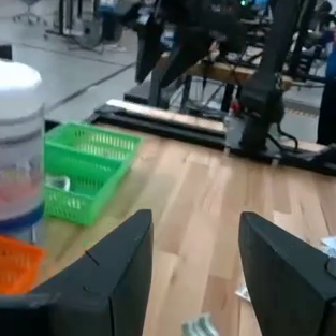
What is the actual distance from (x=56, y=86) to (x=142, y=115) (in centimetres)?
311.3

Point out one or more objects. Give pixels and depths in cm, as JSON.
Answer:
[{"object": "bins", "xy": [80, 178], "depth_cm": 59.5}]

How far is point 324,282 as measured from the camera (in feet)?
0.208

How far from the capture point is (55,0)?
16.860 feet

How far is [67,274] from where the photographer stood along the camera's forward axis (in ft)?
0.216

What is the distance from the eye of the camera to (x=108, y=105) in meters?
0.944

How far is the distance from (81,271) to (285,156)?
2.573 ft

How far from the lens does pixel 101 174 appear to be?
58.4 cm

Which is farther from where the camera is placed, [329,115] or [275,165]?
[329,115]

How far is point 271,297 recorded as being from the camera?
0.083 metres

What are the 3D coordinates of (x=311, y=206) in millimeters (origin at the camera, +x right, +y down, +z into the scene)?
(270, 73, 650)

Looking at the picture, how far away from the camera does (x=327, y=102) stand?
2.044 metres

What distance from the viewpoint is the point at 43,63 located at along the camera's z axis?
4.402 meters

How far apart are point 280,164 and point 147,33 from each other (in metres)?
0.483

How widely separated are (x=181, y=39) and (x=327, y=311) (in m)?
0.411

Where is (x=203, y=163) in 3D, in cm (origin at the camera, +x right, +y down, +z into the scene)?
(7.5, -0.9, 74.3)

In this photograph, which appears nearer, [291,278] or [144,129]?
[291,278]

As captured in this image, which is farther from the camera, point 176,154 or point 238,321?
point 176,154
